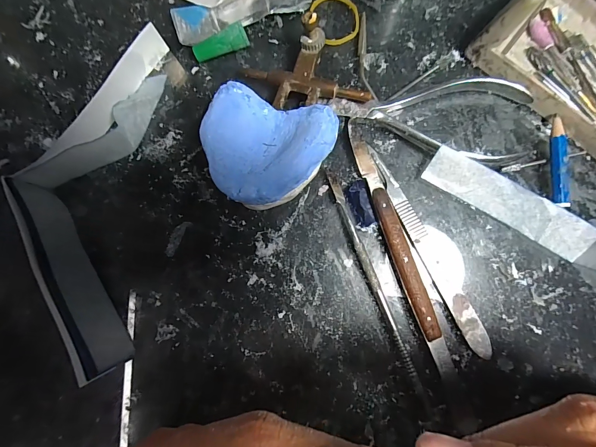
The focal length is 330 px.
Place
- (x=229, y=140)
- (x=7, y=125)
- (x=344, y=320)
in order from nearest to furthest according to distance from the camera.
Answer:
1. (x=229, y=140)
2. (x=344, y=320)
3. (x=7, y=125)

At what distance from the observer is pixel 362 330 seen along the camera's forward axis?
0.180m

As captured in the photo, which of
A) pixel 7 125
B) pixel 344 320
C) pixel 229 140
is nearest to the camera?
pixel 229 140

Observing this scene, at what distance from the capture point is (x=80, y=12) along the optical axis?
0.209 metres

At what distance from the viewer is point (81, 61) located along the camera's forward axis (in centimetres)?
20.5

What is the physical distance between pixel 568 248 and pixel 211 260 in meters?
0.193

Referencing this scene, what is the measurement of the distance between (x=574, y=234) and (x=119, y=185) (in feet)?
0.830

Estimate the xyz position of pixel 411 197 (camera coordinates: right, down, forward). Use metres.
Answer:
(0.065, -0.015, 0.187)

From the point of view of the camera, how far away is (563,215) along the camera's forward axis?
0.168 meters

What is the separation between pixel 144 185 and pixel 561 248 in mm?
235

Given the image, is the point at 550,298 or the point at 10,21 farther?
the point at 10,21

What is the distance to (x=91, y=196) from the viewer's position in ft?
0.642

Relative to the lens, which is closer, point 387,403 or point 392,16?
point 387,403

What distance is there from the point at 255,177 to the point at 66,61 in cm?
16.3

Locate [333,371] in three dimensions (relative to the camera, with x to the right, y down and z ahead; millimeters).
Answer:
(19, 81, 179)

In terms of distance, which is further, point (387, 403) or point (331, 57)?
point (331, 57)

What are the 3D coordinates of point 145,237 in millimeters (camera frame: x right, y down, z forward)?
(-89, 8, 192)

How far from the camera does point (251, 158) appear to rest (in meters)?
0.161

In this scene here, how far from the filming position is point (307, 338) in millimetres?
181

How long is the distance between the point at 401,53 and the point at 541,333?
0.575 feet

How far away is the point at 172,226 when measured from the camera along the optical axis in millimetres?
191

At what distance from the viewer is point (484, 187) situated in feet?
0.587

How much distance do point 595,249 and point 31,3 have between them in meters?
0.362
